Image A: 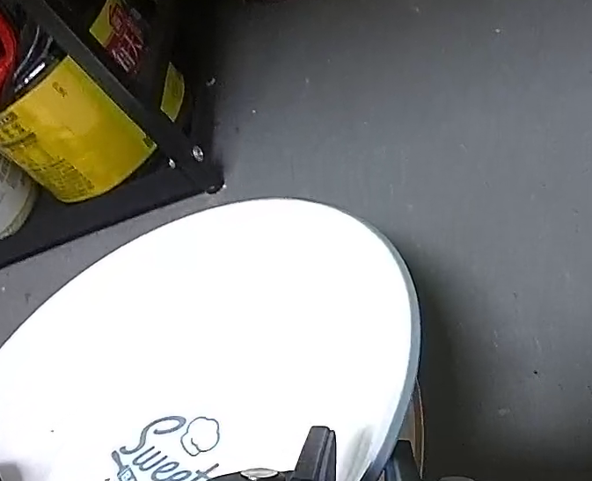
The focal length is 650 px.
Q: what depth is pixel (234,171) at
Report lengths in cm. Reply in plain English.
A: Estimated at 34.1 cm.
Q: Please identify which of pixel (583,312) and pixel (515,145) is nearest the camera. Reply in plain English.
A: Closer: pixel (583,312)
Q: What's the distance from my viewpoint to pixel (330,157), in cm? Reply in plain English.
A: It's 31.6 cm away.
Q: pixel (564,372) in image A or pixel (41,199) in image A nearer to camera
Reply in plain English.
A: pixel (564,372) in image A
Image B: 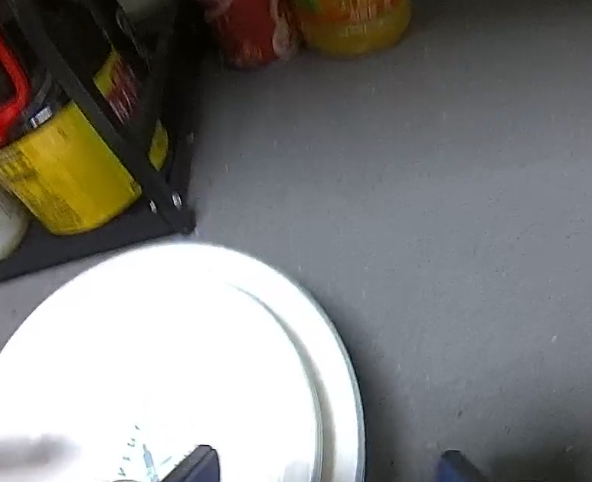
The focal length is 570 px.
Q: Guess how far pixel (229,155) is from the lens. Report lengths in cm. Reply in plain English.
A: Looks like 36.6 cm.
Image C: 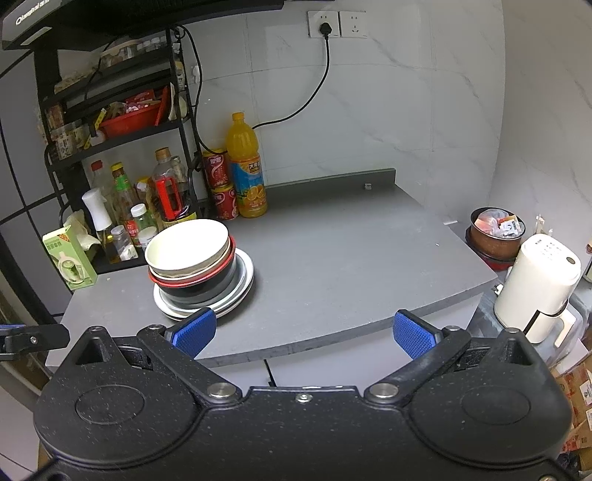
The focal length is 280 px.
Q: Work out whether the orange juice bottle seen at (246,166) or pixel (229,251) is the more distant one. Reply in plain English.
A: That's the orange juice bottle seen at (246,166).
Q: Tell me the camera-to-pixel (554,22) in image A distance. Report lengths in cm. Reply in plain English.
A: The camera is 30.0 cm from pixel (554,22) in image A.
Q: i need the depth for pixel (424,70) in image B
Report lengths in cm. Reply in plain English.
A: That's 36.0 cm.
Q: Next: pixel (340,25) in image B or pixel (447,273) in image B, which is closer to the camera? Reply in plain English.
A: The closer one is pixel (447,273) in image B.
